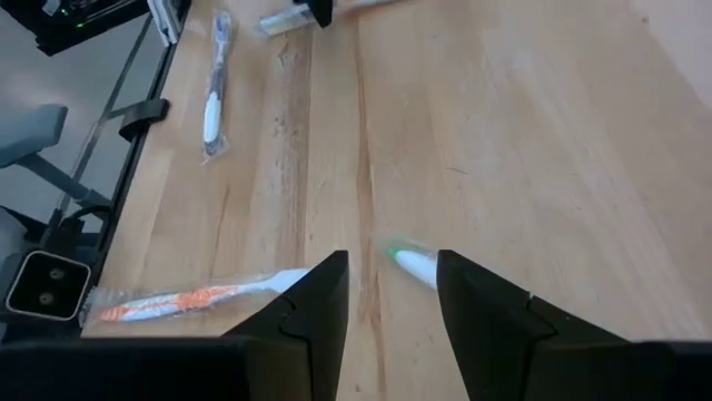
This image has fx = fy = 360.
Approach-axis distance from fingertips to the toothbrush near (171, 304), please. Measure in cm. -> 10.8 cm.
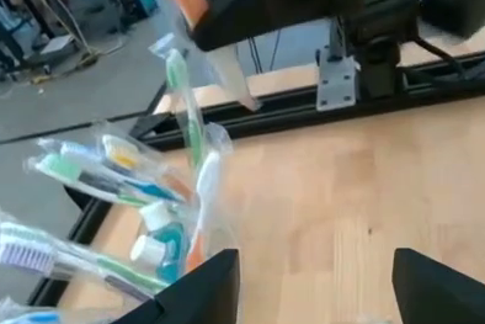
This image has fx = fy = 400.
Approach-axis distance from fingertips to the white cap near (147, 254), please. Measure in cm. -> 18.3 cm.
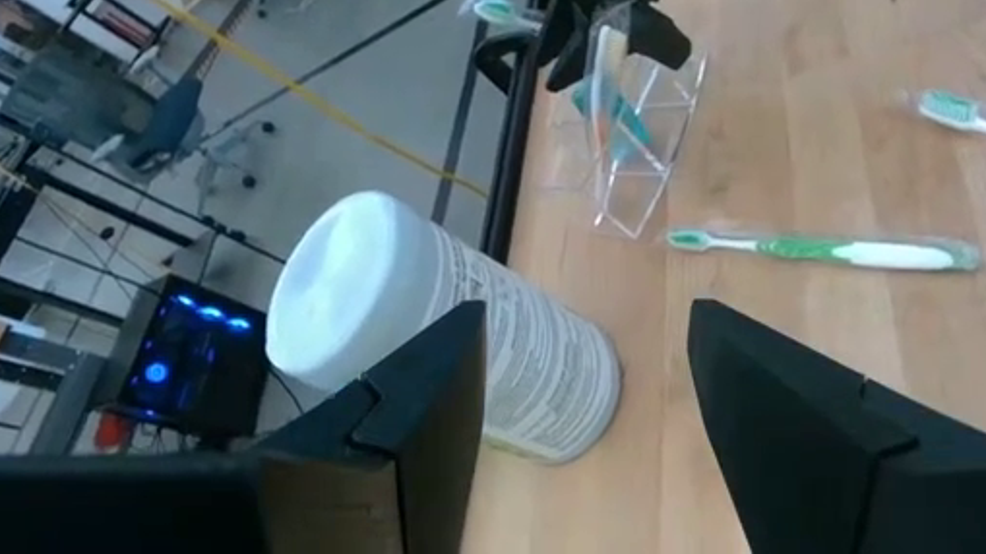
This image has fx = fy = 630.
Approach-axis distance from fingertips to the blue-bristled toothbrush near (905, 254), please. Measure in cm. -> 22.5 cm.
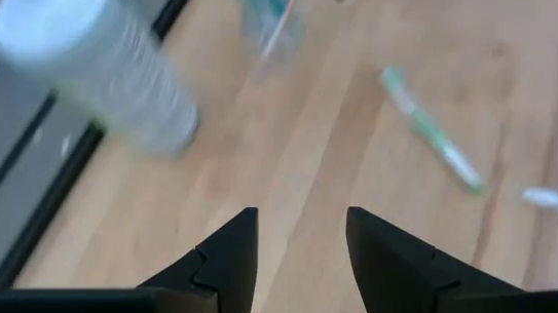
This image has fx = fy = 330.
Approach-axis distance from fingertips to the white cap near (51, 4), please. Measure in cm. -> 20.1 cm.
